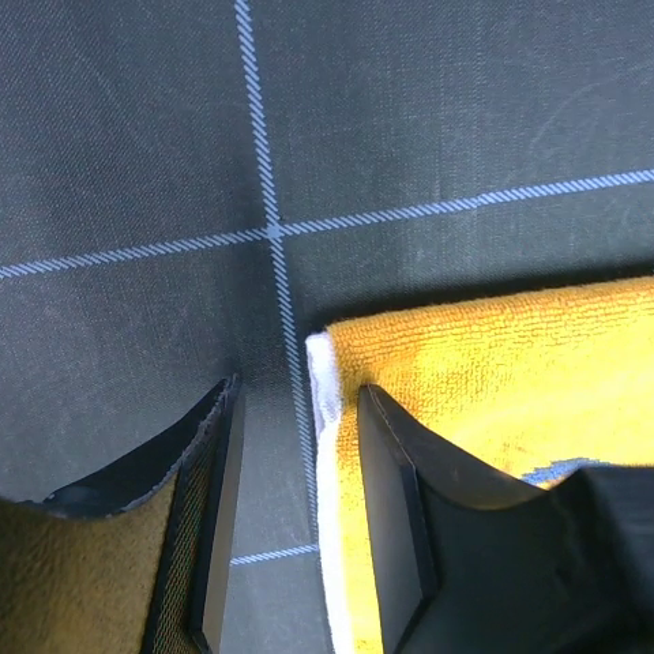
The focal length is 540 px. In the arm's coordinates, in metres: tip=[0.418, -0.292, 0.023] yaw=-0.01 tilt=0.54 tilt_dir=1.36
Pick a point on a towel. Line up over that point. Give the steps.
Towel: pixel (545, 382)
Where the gripper would land: (297, 386)
Error right in the image: about 0.070 m
Error up in the image: about 0.003 m
Image right, in the arm's axes = (cos(yaw), sin(yaw)) = (cos(-0.01), sin(-0.01)) = (1.000, -0.010)
Image up, in the arm's axes = (-sin(yaw), cos(yaw)) = (0.010, 1.000)
Move = error right * image right + error up * image up = 0.070 * (1.000, -0.010) + 0.003 * (0.010, 1.000) = (0.070, 0.002) m
New position = tip + move = (0.418, -0.292) + (0.070, 0.002) = (0.488, -0.290) m
Length of the move = sqrt(0.070^2 + 0.002^2) = 0.070 m
Already lined up (within 0.02 m)? 0.070 >= 0.02, so no
